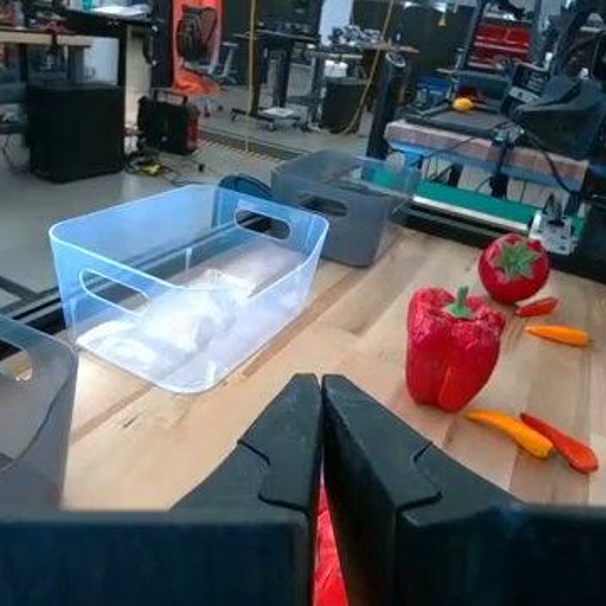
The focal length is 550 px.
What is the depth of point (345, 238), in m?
0.576
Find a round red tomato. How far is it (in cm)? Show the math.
Position in the image: (512, 266)
Endpoints: (486, 286), (543, 248)
Size in pixels = √((543 - 486)² + (286 - 248)²) = 69 px
Physical size ≈ 6.5 cm
Depth = focal length · physical size / size in pixels = 550 · 6.5 / 69 = 51.8 cm
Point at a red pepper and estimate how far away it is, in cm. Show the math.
Position in the image: (451, 352)
Endpoints: (452, 411), (456, 300)
Size in pixels = √((456 - 452)² + (411 - 300)²) = 111 px
Physical size ≈ 7.5 cm
Depth = focal length · physical size / size in pixels = 550 · 7.5 / 111 = 37.2 cm
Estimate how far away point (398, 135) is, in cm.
174.2
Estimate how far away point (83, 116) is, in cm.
348.5
